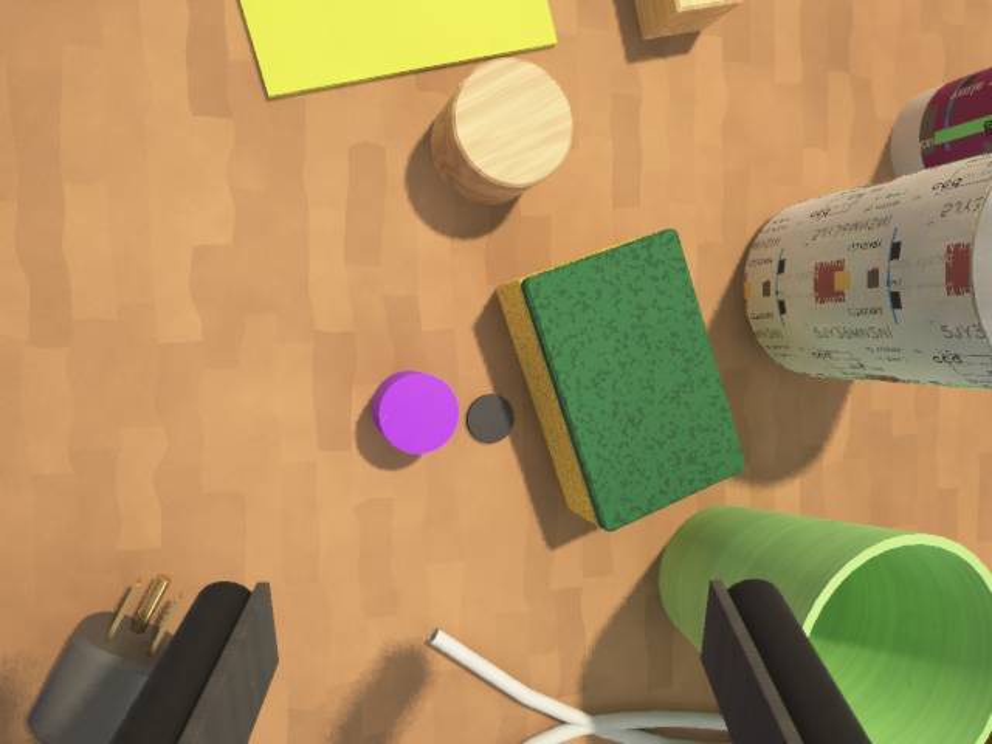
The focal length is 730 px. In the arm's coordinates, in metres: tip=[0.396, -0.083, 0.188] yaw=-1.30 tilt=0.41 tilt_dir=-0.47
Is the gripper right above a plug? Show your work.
Plug: pixel (101, 671)
Going straight down, the gripper lands at: (390, 488)
Offset right in the picture: about -0.087 m
Offset up in the picture: about -0.040 m
Picture right, in the arm's axes = (cos(yaw), sin(yaw)) = (cos(-1.30), sin(-1.30)) = (0.267, -0.964)
Picture up, in the arm's axes = (-sin(yaw), cos(yaw)) = (0.964, 0.267)
Move = offset right * picture right + offset up * picture up = -0.087 * (0.267, -0.964) + (-0.040) * (0.964, 0.267) = (-0.062, 0.073) m
Target = tip + move = (0.396, -0.083) + (-0.062, 0.073) = (0.334, -0.010) m
Length of the move = sqrt((-0.062)^2 + 0.073^2) = 0.096 m
Lined up (within 0.02 m)? 0.096 >= 0.02, so no
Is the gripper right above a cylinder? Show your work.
Cylinder: pixel (416, 411)
Going straight down, the gripper lands at: (390, 488)
Offset right in the picture: about 0.006 m
Offset up in the picture: about 0.029 m
Picture right, in the arm's axes = (cos(yaw), sin(yaw)) = (cos(-1.30), sin(-1.30)) = (0.267, -0.964)
Picture up, in the arm's axes = (-sin(yaw), cos(yaw)) = (0.964, 0.267)
Move = offset right * picture right + offset up * picture up = 0.006 * (0.267, -0.964) + 0.029 * (0.964, 0.267) = (0.030, 0.002) m
Target = tip + move = (0.396, -0.083) + (0.030, 0.002) = (0.426, -0.081) m
Length of the move = sqrt(0.030^2 + 0.002^2) = 0.030 m
Lined up (within 0.02 m)? 0.030 >= 0.02, so no
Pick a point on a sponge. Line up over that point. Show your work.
Sponge: pixel (623, 378)
Going straight down, the gripper lands at: (390, 488)
Offset right in the picture: about 0.076 m
Offset up in the picture: about 0.040 m
Picture right, in the arm's axes = (cos(yaw), sin(yaw)) = (cos(-1.30), sin(-1.30)) = (0.267, -0.964)
Picture up, in the arm's axes = (-sin(yaw), cos(yaw)) = (0.964, 0.267)
Move = offset right * picture right + offset up * picture up = 0.076 * (0.267, -0.964) + 0.040 * (0.964, 0.267) = (0.059, -0.063) m
Target = tip + move = (0.396, -0.083) + (0.059, -0.063) = (0.455, -0.146) m
Length of the move = sqrt(0.059^2 + (-0.063)^2) = 0.086 m
Lined up before moving (within 0.02 m)? 0.086 >= 0.02, so no
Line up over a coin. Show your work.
Coin: pixel (490, 417)
Going straight down, the gripper lands at: (390, 488)
Offset right in the picture: about 0.037 m
Offset up in the picture: about 0.025 m
Picture right, in the arm's axes = (cos(yaw), sin(yaw)) = (cos(-1.30), sin(-1.30)) = (0.267, -0.964)
Picture up, in the arm's axes = (-sin(yaw), cos(yaw)) = (0.964, 0.267)
Move = offset right * picture right + offset up * picture up = 0.037 * (0.267, -0.964) + 0.025 * (0.964, 0.267) = (0.034, -0.029) m
Target = tip + move = (0.396, -0.083) + (0.034, -0.029) = (0.430, -0.112) m
Length of the move = sqrt(0.034^2 + (-0.029)^2) = 0.045 m
Lined up before moving (within 0.02 m)? 0.045 >= 0.02, so no
